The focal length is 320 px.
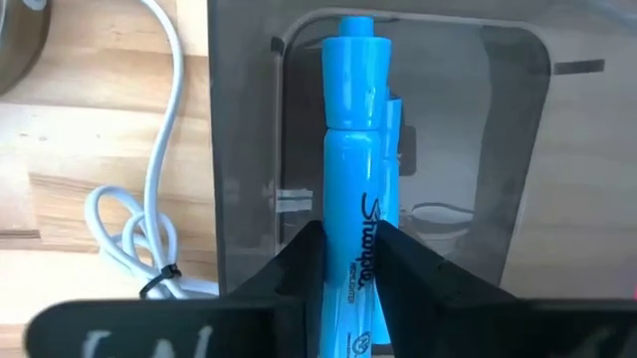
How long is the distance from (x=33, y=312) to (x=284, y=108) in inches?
6.57

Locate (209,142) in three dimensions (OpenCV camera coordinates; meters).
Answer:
(-0.050, -0.018, 0.145)

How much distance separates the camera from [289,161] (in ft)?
0.490

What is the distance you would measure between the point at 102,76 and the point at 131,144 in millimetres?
30

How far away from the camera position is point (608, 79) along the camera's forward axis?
147mm

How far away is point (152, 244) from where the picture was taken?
134 mm

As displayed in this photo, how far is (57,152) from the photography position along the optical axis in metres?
0.142

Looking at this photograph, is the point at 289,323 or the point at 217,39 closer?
the point at 289,323

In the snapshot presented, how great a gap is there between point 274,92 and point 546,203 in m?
0.148

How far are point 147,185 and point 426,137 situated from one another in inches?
4.97

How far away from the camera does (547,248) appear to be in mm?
173

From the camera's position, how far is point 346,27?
8.5 cm

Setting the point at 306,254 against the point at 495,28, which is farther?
the point at 495,28

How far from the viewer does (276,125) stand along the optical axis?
0.473 ft

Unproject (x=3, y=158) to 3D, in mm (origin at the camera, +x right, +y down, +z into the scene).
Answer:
(-140, -10, 141)

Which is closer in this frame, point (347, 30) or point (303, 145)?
point (347, 30)

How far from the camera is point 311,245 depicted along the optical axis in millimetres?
84
